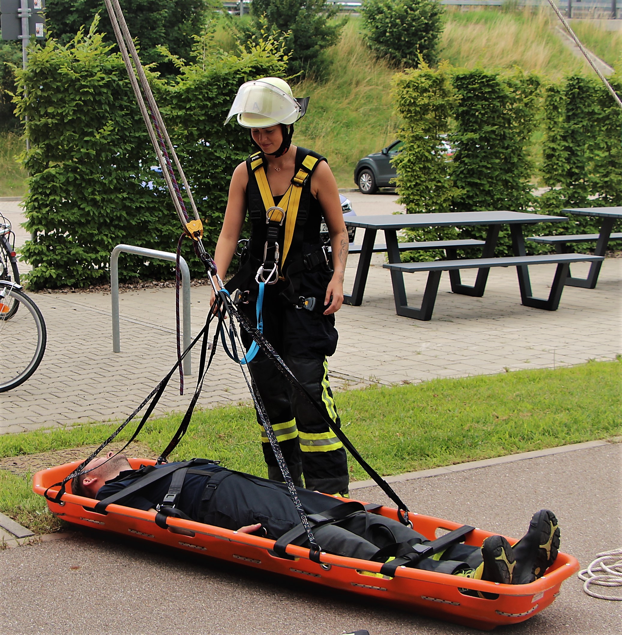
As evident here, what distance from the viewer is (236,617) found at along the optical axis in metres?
3.03

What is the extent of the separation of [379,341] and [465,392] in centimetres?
204

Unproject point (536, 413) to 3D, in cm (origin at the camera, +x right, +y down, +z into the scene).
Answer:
(155, 66, 562)

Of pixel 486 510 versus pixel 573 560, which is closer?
pixel 573 560

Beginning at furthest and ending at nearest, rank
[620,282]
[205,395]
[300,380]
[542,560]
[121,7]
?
1. [121,7]
2. [620,282]
3. [205,395]
4. [300,380]
5. [542,560]

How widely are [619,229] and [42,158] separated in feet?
32.0

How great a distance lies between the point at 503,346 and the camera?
25.7 ft

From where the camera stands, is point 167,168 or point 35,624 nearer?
point 35,624

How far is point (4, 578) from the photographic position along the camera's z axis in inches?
130

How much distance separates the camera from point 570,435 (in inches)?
205

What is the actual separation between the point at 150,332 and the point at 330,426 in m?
4.84

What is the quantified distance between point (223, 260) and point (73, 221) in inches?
254

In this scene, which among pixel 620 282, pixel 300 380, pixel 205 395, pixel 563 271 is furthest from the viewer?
pixel 620 282

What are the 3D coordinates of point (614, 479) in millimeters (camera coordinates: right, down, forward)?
(1689, 899, 4559)

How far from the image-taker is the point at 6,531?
3.74 m

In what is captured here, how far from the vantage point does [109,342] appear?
300 inches

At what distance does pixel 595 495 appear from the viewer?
4324 mm

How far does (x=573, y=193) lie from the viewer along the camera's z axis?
1377cm

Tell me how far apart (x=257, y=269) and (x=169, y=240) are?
22.9 ft

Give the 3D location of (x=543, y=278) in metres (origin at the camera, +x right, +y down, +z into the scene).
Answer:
(3.41, -0.57, 12.01)

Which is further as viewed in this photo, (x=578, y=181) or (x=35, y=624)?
(x=578, y=181)

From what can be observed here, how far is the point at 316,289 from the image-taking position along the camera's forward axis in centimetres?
387

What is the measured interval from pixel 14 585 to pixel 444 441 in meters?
2.68
